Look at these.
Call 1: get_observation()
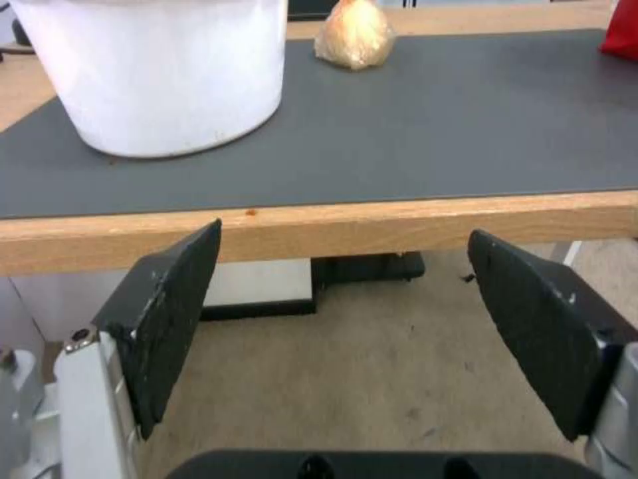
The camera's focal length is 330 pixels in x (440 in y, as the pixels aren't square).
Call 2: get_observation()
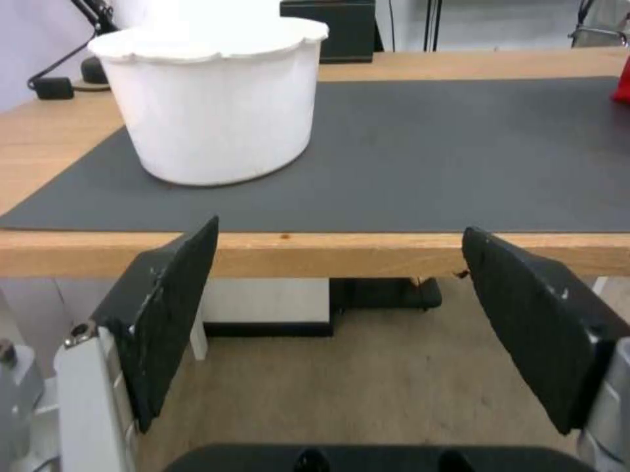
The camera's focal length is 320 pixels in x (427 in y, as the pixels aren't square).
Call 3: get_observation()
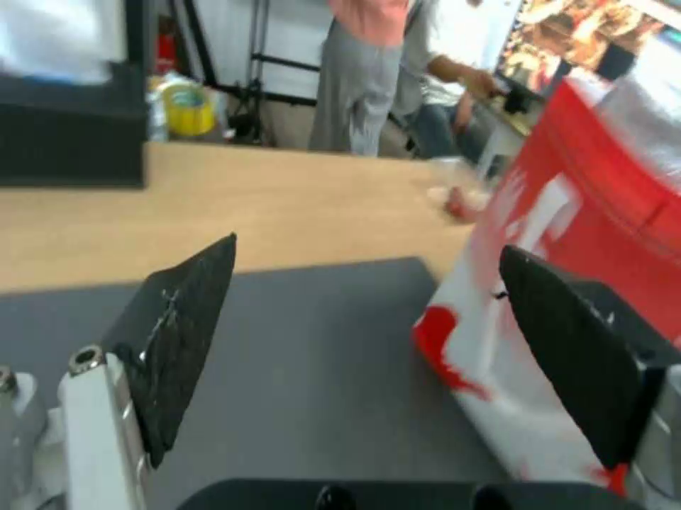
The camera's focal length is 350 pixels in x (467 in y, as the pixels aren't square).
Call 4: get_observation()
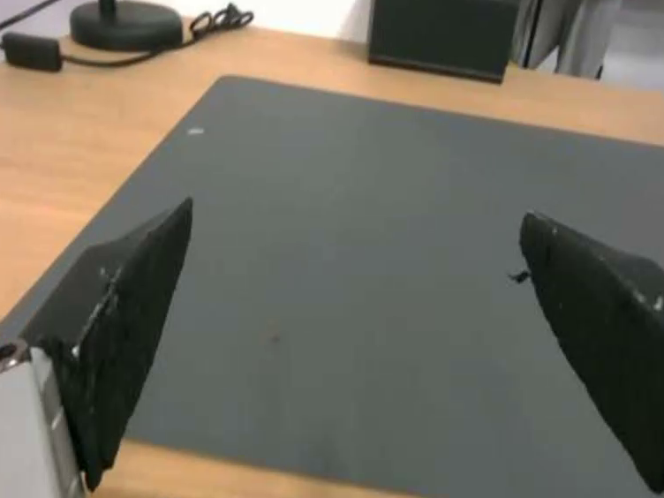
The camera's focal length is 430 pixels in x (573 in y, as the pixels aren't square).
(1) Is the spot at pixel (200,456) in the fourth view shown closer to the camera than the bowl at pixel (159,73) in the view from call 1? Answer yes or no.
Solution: yes
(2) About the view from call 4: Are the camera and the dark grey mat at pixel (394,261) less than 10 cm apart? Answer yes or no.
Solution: no
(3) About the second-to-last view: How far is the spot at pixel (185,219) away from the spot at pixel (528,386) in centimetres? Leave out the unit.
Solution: 45
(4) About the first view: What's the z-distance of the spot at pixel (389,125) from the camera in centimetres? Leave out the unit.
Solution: 30
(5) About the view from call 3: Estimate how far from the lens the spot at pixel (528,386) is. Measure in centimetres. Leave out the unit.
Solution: 31
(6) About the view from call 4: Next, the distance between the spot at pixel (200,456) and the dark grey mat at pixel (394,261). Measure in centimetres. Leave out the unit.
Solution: 15
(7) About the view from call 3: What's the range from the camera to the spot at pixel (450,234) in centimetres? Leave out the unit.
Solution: 70
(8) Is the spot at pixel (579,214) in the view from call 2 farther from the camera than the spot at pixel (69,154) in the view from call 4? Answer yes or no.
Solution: no
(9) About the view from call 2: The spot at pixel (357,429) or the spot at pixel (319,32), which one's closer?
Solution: spot at pixel (319,32)
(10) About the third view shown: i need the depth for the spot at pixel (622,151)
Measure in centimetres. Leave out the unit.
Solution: 23
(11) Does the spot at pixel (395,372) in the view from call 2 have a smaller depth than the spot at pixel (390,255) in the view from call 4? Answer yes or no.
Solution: no
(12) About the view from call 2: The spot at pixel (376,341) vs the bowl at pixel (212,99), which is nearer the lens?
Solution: bowl at pixel (212,99)
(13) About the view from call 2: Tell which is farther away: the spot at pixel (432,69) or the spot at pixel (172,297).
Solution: spot at pixel (432,69)
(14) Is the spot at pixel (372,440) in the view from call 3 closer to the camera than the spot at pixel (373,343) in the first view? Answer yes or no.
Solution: yes
